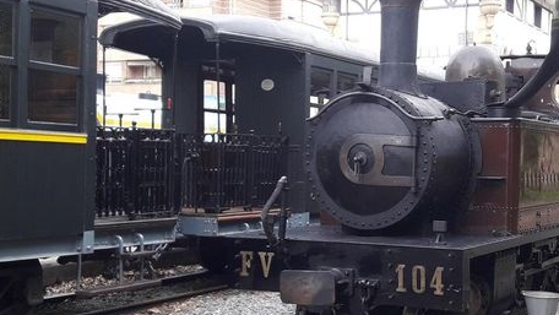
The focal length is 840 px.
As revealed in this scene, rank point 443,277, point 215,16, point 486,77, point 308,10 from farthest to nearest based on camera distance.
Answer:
1. point 308,10
2. point 215,16
3. point 486,77
4. point 443,277

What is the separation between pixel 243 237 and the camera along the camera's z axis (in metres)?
7.36

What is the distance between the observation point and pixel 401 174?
6795 millimetres

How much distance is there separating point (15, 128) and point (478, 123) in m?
4.01

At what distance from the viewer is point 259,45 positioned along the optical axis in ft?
35.3

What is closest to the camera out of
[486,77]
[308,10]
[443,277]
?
[443,277]

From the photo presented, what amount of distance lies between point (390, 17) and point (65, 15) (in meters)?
2.98

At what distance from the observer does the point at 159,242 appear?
30.0 feet

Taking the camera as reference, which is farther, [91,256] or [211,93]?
[211,93]

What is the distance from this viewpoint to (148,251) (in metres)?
8.94

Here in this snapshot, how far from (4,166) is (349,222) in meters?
2.94

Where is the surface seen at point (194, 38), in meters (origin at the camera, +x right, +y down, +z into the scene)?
(-1.12, -1.58, 11.33)

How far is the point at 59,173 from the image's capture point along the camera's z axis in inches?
308

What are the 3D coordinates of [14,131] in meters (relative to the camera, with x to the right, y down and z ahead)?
(-2.24, -0.22, 7.39)

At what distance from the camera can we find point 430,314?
7.03 meters

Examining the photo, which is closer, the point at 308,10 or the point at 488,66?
the point at 488,66

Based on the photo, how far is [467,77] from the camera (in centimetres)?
815

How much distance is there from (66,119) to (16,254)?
4.30ft

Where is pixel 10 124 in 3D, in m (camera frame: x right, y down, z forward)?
(-2.26, -0.28, 7.38)

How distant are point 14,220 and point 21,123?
0.83 m

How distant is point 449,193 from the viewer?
699cm

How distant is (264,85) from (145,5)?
268 centimetres
